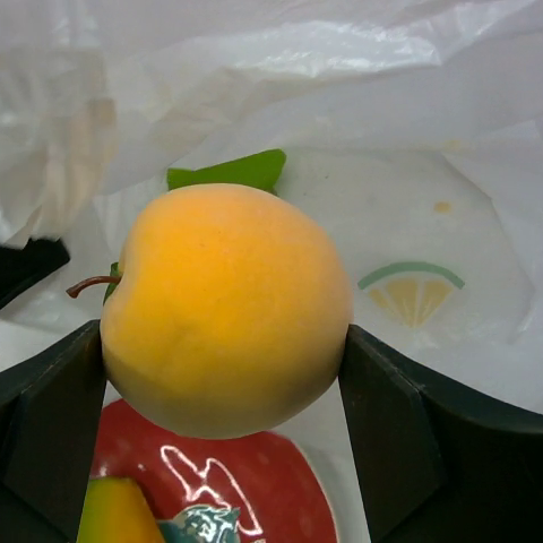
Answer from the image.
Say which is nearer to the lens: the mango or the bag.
The bag
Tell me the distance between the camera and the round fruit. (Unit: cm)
11.9cm
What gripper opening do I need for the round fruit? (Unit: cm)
6.7cm
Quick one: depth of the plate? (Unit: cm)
28.7cm
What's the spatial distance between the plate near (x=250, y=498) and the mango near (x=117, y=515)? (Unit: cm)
8.4cm
